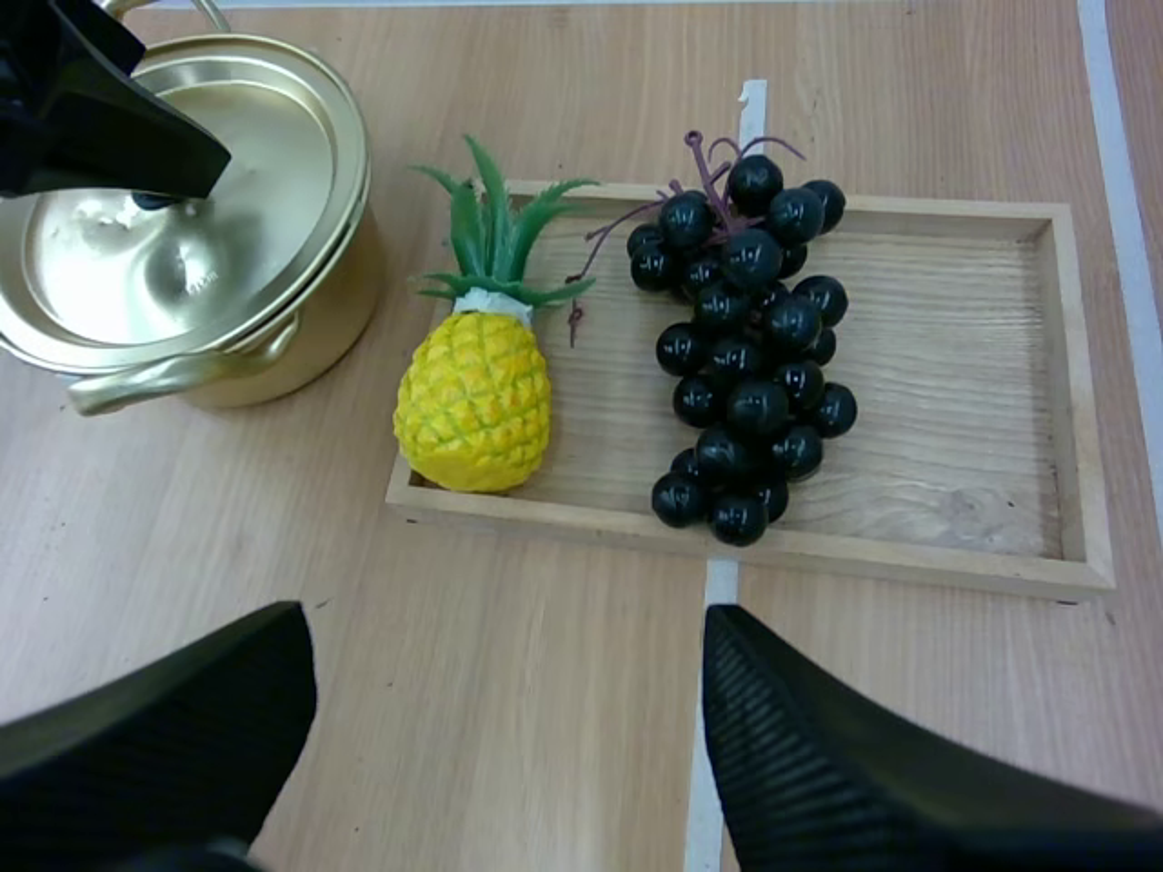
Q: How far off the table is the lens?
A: About 27.9 centimeters.
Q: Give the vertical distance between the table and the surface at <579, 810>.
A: About 0.0 centimeters.
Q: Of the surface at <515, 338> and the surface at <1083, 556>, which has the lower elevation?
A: The surface at <1083, 556>.
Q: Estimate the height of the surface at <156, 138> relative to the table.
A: About 10.2 centimeters.
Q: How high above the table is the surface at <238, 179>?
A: About 7.2 centimeters.
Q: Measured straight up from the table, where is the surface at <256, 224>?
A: About 7.1 centimeters.
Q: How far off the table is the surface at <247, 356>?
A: About 6.4 centimeters.
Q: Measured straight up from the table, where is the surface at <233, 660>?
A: About 19.0 centimeters.
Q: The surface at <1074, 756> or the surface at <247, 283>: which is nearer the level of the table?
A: The surface at <1074, 756>.
